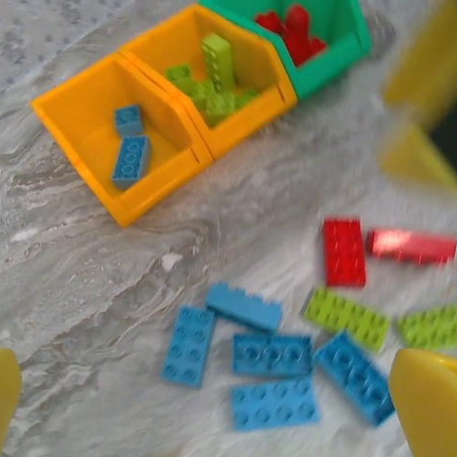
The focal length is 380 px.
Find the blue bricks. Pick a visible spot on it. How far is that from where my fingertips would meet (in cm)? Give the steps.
Where the fingertips would meet: pixel (203, 369), depth ~ 9.3 cm
Blue bricks: pixel (269, 366), depth ~ 29.5 cm
Forward = object depth - fingertip depth = 29.5 - 9.3 = 20.2 cm
Right of the fingertips ~ 5.6 cm
Down from the fingertips ~ 7.3 cm
Total distance = sqrt(forward**2 + right**2 + down**2) = sqrt(20.2**2 + 5.6**2 + 7.3**2) = 22.2 cm
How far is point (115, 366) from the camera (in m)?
0.333
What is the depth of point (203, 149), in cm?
38.7
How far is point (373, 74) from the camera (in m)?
0.456
